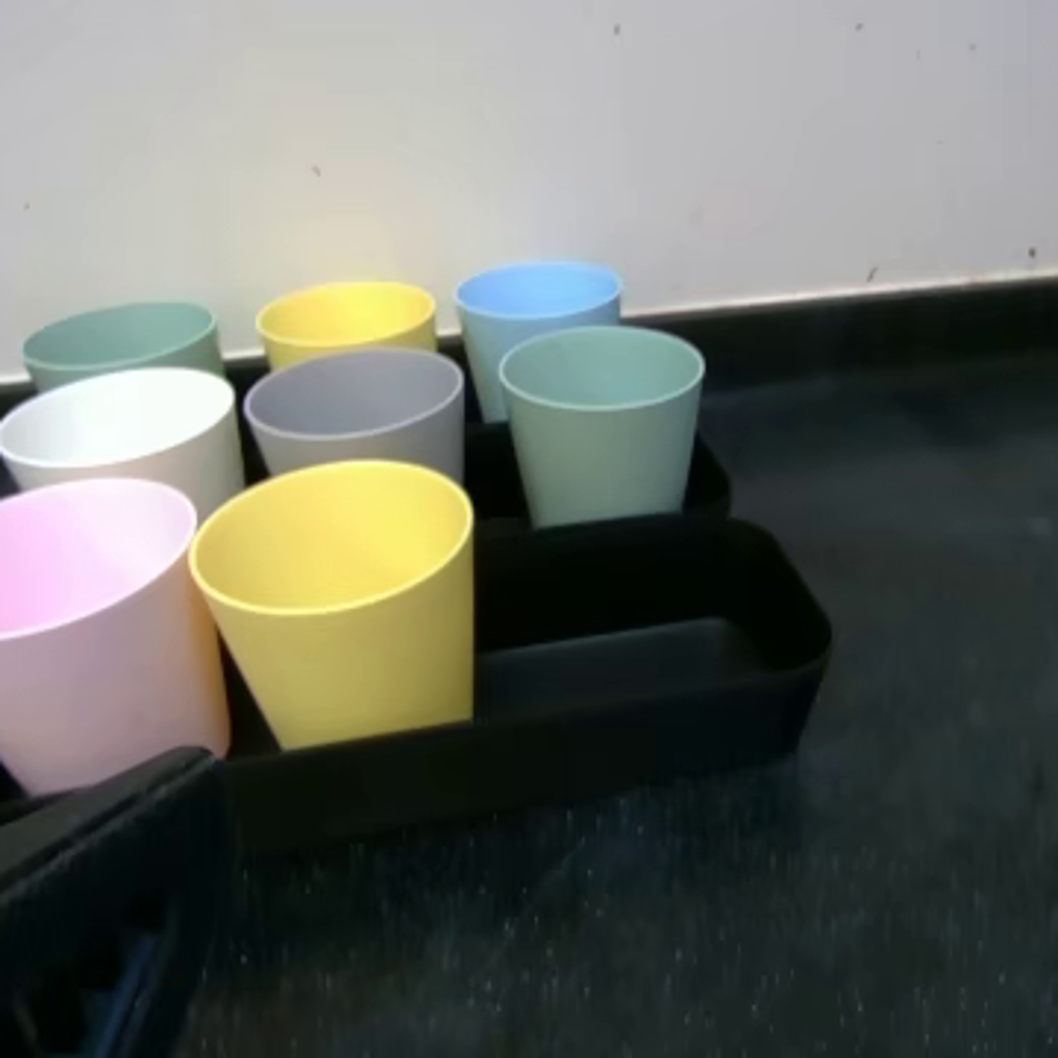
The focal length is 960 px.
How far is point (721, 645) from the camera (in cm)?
34.1
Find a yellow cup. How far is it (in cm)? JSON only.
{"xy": [333, 556], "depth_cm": 28.6}
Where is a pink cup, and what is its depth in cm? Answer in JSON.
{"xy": [63, 709], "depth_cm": 23.4}
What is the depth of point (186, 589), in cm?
24.8
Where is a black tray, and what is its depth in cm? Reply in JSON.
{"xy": [650, 627], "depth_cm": 34.9}
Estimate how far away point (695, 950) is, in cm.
24.3
